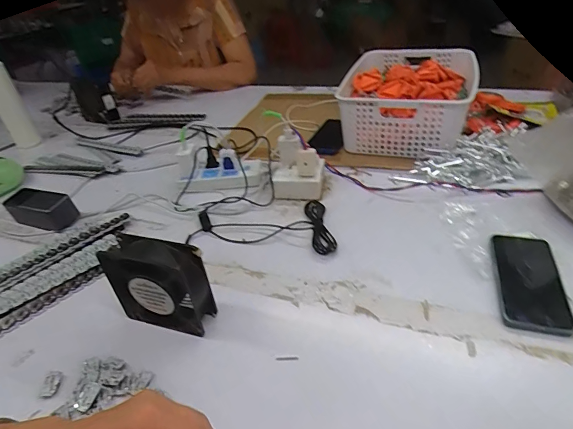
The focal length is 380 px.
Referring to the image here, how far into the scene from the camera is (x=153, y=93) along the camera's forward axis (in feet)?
4.05

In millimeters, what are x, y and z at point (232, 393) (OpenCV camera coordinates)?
(-57, 191, 404)

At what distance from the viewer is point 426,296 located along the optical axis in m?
0.49

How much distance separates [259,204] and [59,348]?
1.211ft

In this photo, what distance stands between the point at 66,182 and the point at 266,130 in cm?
44.9

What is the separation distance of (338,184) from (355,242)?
199 millimetres

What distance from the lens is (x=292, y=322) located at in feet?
1.55

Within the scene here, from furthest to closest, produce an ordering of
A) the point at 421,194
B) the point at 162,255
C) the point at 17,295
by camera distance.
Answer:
the point at 421,194, the point at 17,295, the point at 162,255

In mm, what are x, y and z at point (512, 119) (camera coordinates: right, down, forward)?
(501, -211, 844)

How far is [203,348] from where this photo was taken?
1.485 feet

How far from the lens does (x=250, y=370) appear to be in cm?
42.3

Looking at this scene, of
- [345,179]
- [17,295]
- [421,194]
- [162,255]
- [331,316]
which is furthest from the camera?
[345,179]

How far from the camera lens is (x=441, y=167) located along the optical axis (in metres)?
0.71

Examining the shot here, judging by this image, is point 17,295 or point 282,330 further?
point 17,295

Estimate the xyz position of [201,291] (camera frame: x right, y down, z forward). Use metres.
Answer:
(-0.102, 0.093, 0.456)

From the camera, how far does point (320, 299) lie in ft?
1.66

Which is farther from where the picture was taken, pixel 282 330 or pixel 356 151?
pixel 356 151

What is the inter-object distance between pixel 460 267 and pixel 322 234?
203 mm

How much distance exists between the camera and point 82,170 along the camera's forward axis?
0.83m

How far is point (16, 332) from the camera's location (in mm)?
500

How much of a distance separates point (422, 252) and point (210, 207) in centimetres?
37.0

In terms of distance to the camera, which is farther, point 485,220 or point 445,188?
point 445,188

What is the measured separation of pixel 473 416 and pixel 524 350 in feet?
0.37
